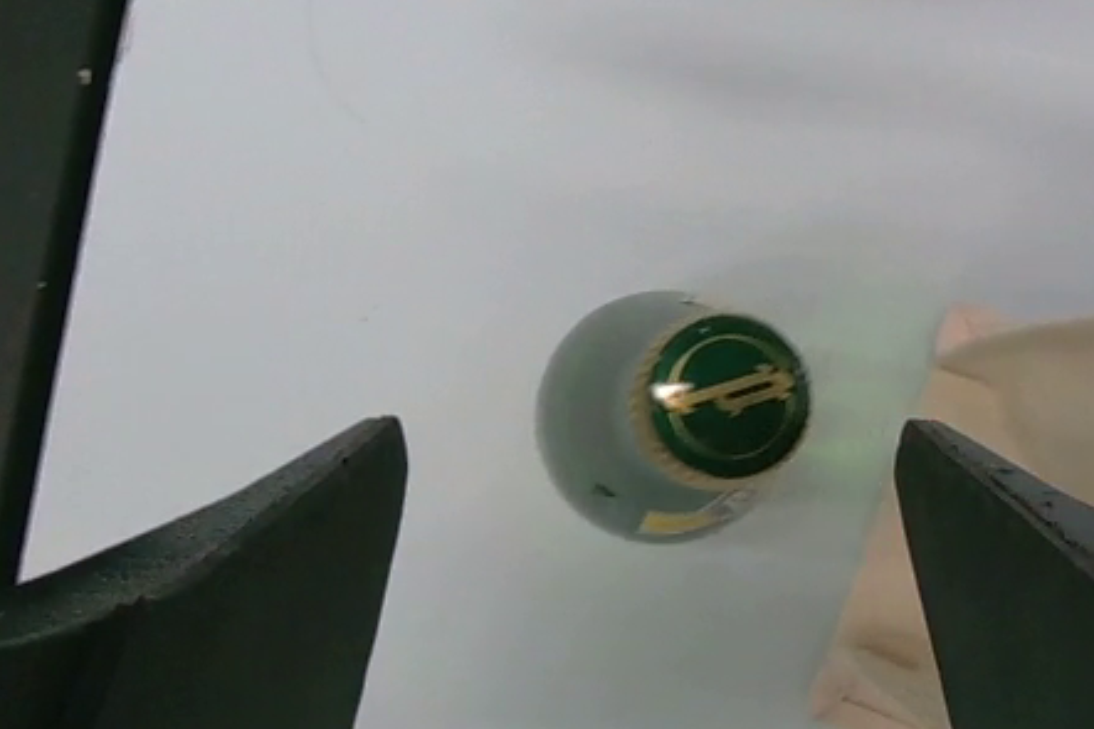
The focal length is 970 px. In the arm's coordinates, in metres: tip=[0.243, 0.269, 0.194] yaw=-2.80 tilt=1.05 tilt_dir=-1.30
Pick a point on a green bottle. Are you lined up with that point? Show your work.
Green bottle: pixel (675, 399)
Where the gripper would land if lowered straight down: (647, 438)
Offset right in the image ≈ 0.003 m
Offset up in the image ≈ 0.005 m
Image right, in the arm's axes = (cos(yaw), sin(yaw)) = (cos(-2.80), sin(-2.80)) = (-0.942, -0.335)
Image up, in the arm's axes = (-sin(yaw), cos(yaw)) = (0.335, -0.942)
Move = offset right × image right + offset up × image up = 0.003 × (-0.942, -0.335) + 0.005 × (0.335, -0.942) = (-0.001, -0.006) m
Goal = tip + move = (0.243, 0.269) + (-0.001, -0.006) = (0.242, 0.263) m
Length of the move = √((-0.001)² + (-0.006)²) = 0.006 m
Lined up (within 0.02 m)? 0.006 < 0.02, so yes
